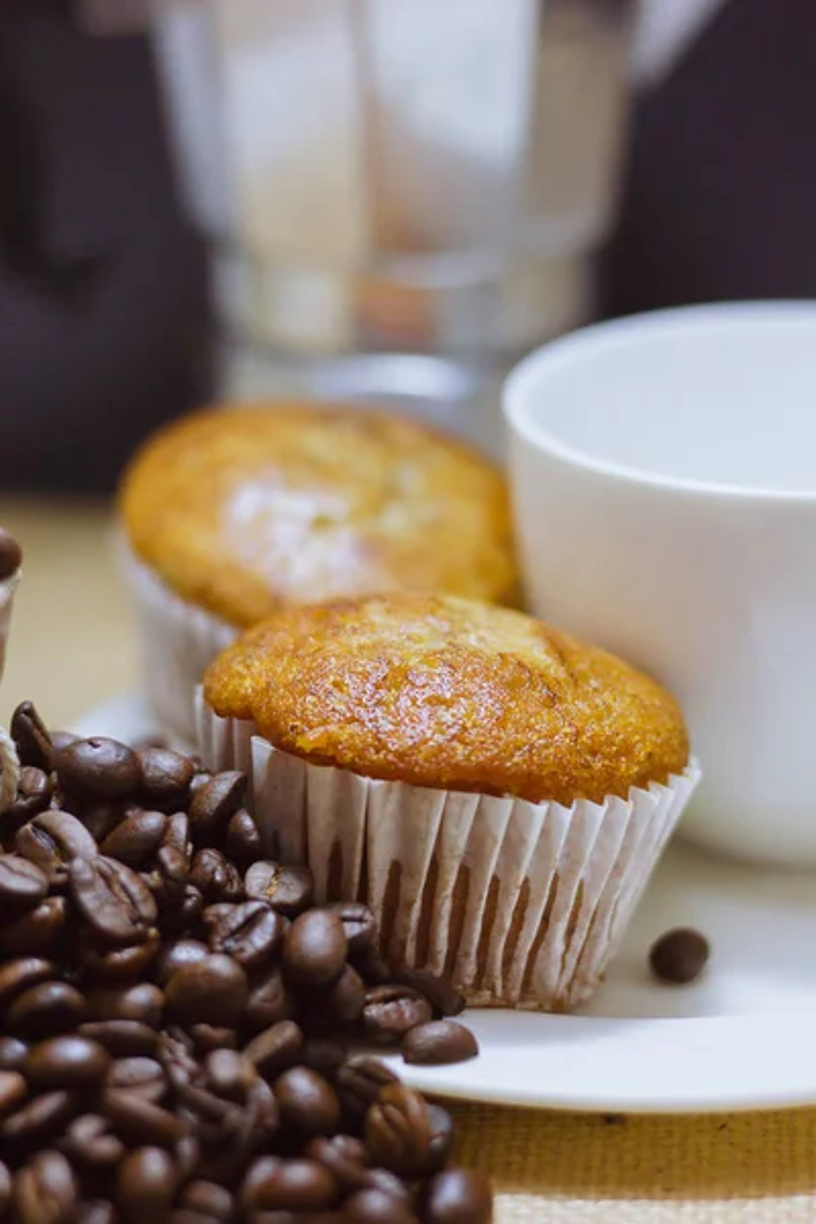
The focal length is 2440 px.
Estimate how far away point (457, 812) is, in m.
0.317
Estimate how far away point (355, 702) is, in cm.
32.2
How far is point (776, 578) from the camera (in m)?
0.346
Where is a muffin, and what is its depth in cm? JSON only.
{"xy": [455, 782], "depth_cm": 31.7}
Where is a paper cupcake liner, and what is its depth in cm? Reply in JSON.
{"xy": [462, 868], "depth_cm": 32.3}
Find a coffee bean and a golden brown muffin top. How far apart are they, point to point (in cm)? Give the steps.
Coffee bean: pixel (288, 1186), depth ≈ 28.5 cm
Golden brown muffin top: pixel (449, 700), depth ≈ 32.2 cm
Gap across the image ≈ 5.8 cm
Depth gap = 32.2 − 28.5 = 3.7 cm
Straight-line distance = √(gap across the image² + depth gap²) = √(5.8² + 3.7²) = 6.9 cm
